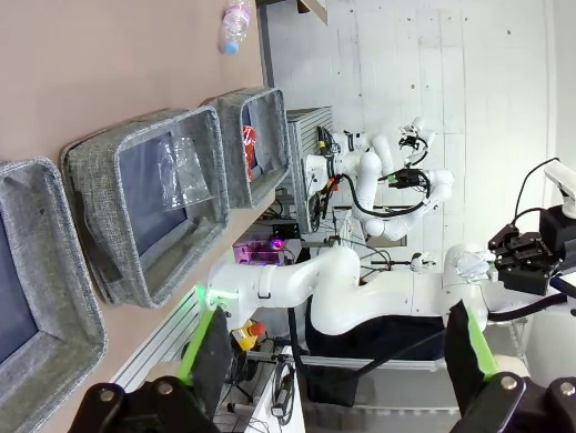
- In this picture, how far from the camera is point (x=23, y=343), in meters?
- 0.360 m
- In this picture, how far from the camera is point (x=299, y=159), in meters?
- 2.025 m
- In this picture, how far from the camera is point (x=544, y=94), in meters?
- 3.020 m
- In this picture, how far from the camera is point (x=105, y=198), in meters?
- 0.417 m
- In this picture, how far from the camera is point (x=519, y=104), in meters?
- 3.137 m
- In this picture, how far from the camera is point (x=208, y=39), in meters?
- 0.765 m
